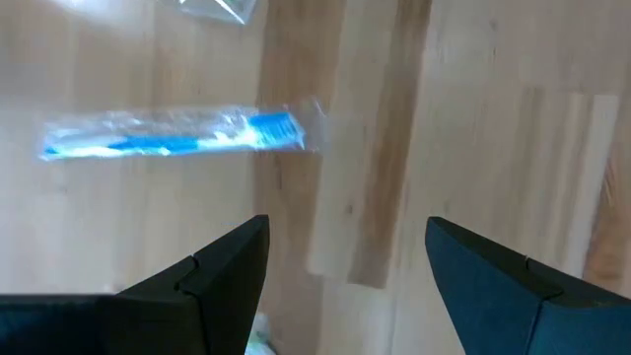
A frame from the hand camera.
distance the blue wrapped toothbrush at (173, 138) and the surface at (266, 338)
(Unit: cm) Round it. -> roughly 14 cm
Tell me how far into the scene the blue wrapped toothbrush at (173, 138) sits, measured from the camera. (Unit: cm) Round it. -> Approximately 20 cm.
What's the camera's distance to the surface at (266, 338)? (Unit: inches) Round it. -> Roughly 8 in.
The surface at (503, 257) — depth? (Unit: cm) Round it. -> Roughly 7 cm.
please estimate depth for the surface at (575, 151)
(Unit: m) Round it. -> 0.15 m from the camera.
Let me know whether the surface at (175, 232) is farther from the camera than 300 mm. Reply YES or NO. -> NO
